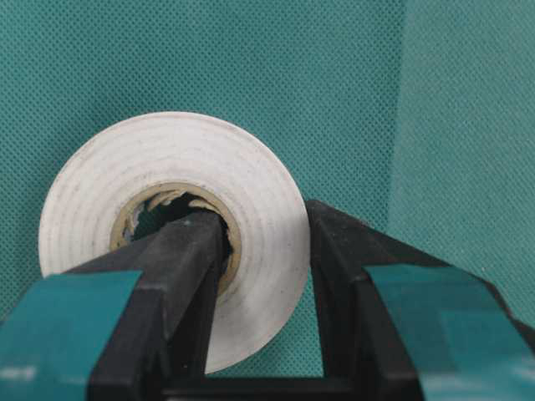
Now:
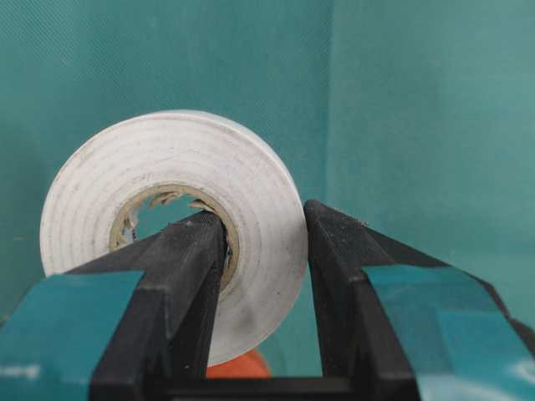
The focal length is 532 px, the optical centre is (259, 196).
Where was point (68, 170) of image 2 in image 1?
moved
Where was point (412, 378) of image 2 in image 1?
on the gripper
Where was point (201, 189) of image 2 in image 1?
moved
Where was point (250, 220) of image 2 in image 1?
moved
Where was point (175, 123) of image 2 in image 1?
moved
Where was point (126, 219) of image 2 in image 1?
moved
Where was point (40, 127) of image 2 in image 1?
out of view
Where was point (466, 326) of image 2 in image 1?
on the gripper
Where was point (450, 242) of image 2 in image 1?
out of view
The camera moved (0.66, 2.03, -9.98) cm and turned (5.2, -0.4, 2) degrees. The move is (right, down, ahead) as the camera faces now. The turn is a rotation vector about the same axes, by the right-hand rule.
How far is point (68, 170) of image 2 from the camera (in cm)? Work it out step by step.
Match in image 1: it moved, so can't triangulate
Estimated depth ≈ 12.7 cm
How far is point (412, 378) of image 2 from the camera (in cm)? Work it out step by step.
Match in image 1: it moves with the camera, so can't triangulate
Estimated depth ≈ 6.8 cm
